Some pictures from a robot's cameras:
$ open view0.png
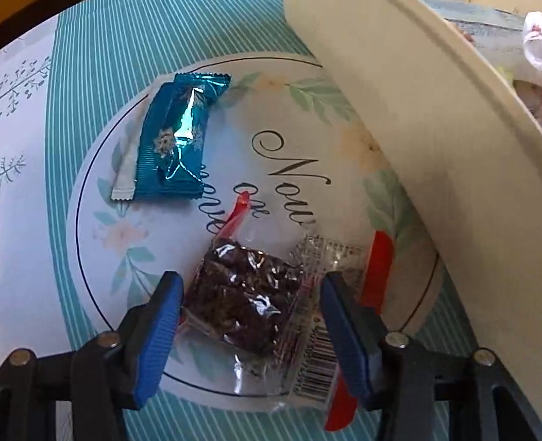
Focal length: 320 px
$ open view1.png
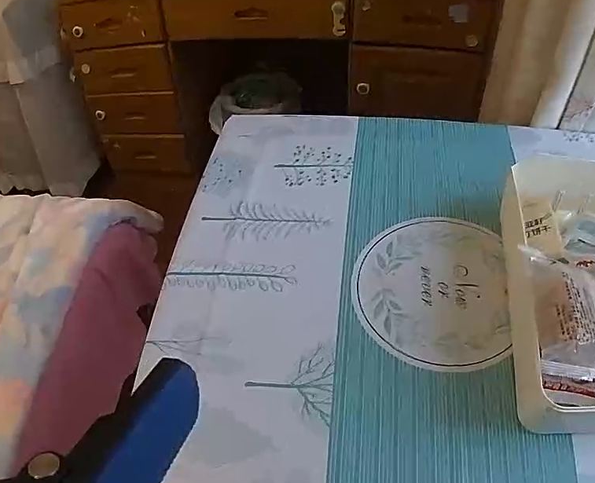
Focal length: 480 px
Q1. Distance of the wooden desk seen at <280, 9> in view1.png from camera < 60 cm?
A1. no

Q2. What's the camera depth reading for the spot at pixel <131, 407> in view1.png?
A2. Around 9.7 cm.

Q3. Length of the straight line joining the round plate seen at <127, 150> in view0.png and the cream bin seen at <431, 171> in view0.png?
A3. Just about 15.1 cm.

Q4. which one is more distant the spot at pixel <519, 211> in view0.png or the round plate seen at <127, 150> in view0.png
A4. The round plate seen at <127, 150> in view0.png is the more distant one.

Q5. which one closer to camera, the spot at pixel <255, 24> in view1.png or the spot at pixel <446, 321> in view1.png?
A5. It looks like the spot at pixel <446, 321> in view1.png is nearer.

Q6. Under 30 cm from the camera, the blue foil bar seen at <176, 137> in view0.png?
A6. yes

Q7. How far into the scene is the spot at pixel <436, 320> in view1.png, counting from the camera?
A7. Somewhere near 48.5 cm.

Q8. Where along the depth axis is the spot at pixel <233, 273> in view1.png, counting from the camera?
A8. Maybe 54.9 cm.

